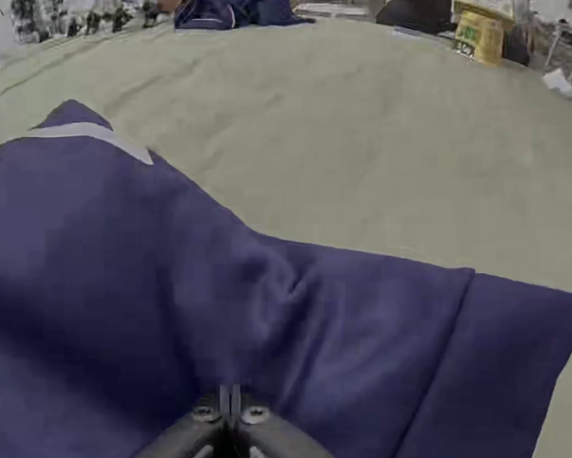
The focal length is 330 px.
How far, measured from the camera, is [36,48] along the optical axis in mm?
803

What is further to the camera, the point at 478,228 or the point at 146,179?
the point at 478,228

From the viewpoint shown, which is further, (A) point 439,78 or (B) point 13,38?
(B) point 13,38

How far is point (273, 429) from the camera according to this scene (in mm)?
81

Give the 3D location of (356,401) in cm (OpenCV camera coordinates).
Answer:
(2.8, 6.3, 11.2)

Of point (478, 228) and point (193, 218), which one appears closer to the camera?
point (193, 218)

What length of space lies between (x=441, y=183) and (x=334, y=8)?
4.459 feet

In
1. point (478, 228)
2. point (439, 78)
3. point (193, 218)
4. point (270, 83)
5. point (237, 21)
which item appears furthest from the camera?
point (237, 21)

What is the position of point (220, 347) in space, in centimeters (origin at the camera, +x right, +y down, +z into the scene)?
(-2.5, 4.6, 12.2)

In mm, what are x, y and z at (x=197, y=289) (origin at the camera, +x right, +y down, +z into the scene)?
(-37, 25, 135)

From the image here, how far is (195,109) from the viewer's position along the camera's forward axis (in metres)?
0.299

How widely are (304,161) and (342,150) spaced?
3.5 cm

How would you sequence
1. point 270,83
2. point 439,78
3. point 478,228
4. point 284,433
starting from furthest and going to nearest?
point 439,78 → point 270,83 → point 478,228 → point 284,433

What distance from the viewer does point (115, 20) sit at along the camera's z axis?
781mm

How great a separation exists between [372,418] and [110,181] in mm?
157

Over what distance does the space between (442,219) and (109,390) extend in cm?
20.1

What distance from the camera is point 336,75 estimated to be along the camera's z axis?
1.249 ft

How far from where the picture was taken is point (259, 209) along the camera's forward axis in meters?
0.194

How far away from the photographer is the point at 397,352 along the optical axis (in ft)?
0.402

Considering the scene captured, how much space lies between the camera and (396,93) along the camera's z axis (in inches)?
13.73

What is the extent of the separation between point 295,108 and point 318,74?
4.35 inches

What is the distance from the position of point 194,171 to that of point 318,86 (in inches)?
7.85

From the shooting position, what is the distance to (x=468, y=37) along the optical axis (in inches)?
23.98
